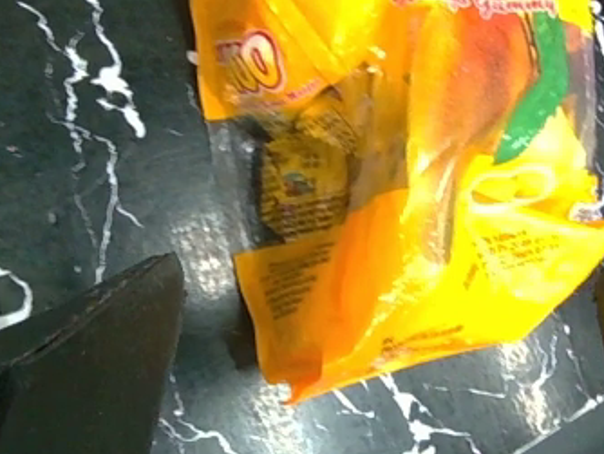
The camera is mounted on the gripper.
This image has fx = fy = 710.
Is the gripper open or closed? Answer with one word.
Open
Has the spot at [299, 438] got more than 0.1 metres of space between it and the camera? Answer in JSON.
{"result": true}
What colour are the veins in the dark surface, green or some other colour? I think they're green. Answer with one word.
White
What's the range from the camera to the orange bag at [400, 154]? Use m. Answer in JSON.
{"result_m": 0.194}
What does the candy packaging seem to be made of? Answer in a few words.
Thin, shiny plastic
Estimate the camera's range to the spot at [250, 123]. Use m. Answer in JSON.
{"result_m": 0.261}
